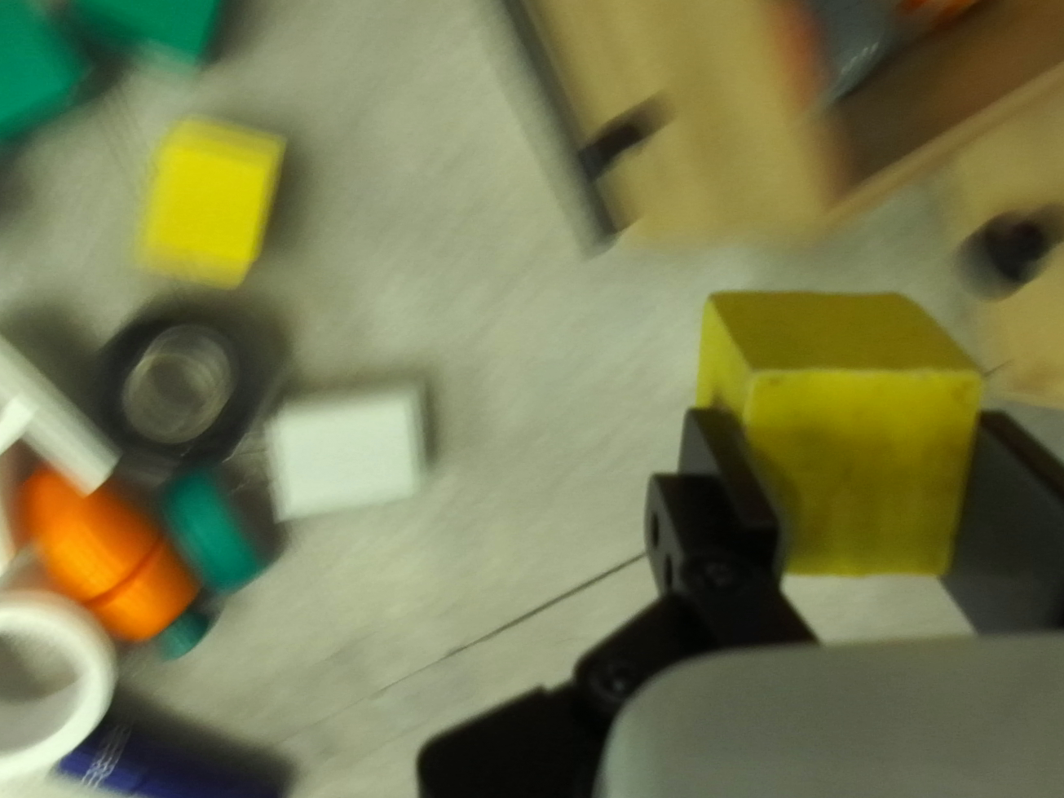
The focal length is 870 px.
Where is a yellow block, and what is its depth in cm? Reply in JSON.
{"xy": [863, 464], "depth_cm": 14.7}
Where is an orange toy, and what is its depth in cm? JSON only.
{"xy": [104, 554], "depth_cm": 30.5}
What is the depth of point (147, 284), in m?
0.32
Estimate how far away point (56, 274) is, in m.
0.31
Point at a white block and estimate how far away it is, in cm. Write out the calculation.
Location: (348, 454)
Edge pixels: (268, 464), (427, 436)
Size in the image = sqrt((427 - 268)**2 + (464 - 436)**2) = 161 px
Real size ~ 6.1 cm
Depth = focal length * real size / size in the image = 870 * 6.1 / 161 = 33.0 cm
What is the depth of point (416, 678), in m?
0.38
